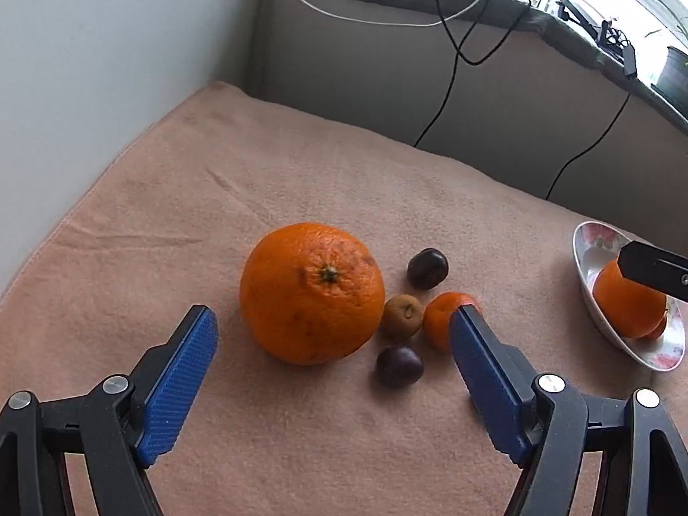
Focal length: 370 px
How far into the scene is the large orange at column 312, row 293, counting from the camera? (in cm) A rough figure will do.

16 cm

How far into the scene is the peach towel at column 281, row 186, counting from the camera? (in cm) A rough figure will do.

27 cm

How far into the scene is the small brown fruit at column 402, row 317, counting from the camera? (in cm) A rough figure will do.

20 cm

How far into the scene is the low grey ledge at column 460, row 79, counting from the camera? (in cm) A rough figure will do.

45 cm

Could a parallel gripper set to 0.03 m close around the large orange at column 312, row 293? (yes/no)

no

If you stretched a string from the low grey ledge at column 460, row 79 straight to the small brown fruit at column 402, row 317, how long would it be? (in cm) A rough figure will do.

37 cm

